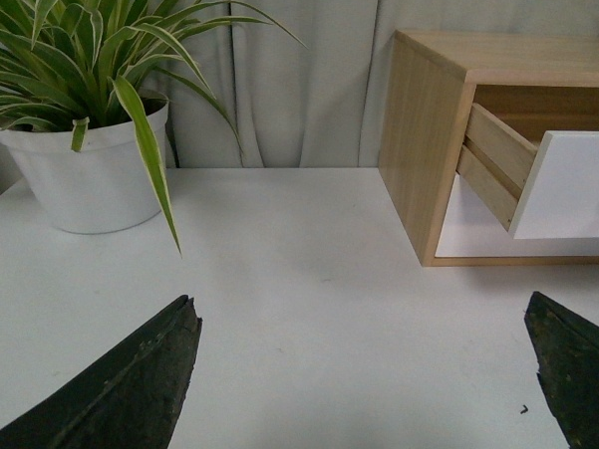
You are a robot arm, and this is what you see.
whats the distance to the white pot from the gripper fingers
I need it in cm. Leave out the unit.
41.1
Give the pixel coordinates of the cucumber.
Not in this picture
